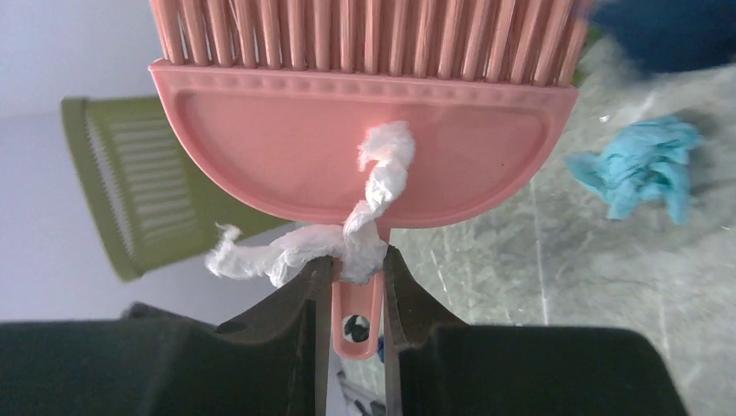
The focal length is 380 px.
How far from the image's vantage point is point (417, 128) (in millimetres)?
106

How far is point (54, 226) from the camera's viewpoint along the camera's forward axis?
2.332 ft

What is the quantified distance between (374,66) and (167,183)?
0.443 m

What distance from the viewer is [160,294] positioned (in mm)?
748

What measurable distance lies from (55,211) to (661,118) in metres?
0.927

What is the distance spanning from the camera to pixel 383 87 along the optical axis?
0.099m

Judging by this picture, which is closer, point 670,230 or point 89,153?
point 670,230

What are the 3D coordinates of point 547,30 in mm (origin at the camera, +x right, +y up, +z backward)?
(42, 43, -92)

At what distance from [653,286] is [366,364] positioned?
55.1cm

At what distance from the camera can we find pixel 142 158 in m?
0.445

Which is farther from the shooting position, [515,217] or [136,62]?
[136,62]

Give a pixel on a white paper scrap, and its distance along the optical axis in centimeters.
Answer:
(369,230), 12.2 centimeters

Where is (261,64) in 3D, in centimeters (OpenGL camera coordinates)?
(-3.0, 3.8, -10.1)

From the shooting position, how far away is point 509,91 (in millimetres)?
97

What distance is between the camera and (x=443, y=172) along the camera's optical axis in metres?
0.112

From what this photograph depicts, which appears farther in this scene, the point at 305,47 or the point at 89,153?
the point at 89,153

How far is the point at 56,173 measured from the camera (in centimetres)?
73.4

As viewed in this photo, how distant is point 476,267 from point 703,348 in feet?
0.525
